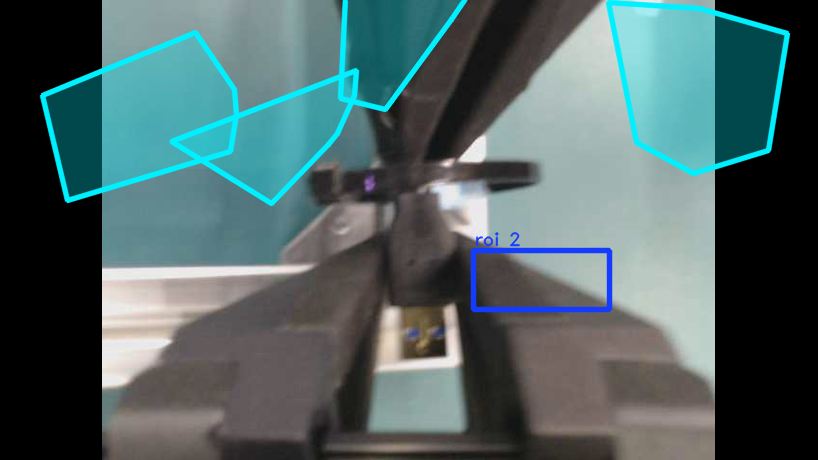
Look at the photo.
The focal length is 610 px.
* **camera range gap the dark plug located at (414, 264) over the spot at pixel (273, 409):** 55 mm
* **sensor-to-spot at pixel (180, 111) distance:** 192 mm
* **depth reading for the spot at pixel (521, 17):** 126 mm
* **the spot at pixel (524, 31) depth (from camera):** 128 mm
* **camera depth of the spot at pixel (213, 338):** 91 mm
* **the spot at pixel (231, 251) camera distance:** 192 mm
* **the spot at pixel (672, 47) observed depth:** 234 mm
